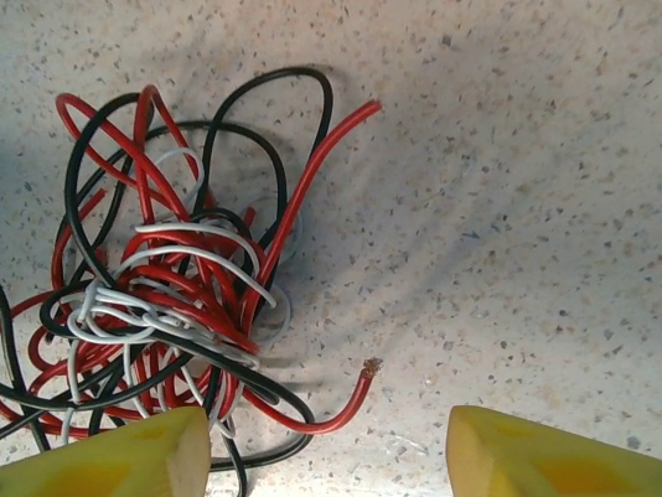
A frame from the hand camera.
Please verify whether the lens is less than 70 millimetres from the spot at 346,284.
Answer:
no
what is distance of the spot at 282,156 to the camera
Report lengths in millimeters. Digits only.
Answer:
184
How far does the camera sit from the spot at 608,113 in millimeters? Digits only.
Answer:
155
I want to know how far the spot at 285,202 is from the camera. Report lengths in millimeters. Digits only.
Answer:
179
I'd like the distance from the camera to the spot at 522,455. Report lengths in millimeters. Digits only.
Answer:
71
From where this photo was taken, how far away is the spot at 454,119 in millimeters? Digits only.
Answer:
168
